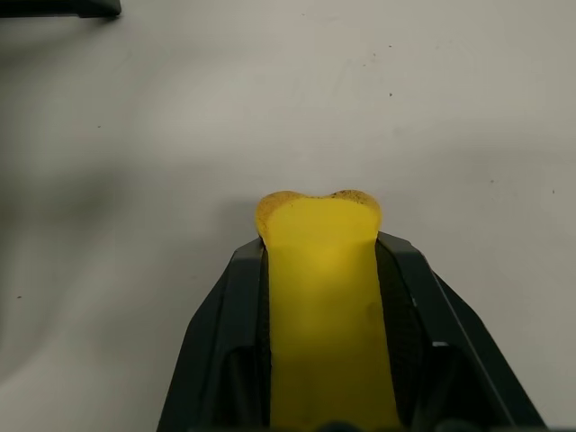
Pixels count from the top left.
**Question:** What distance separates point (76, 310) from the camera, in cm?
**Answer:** Looks like 10.1 cm.

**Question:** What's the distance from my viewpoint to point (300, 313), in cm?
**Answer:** Close to 8.3 cm.

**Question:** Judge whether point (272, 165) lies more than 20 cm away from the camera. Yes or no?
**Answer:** no

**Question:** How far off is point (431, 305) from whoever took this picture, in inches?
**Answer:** Looks like 2.6 in.

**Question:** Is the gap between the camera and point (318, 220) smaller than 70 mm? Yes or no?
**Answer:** no

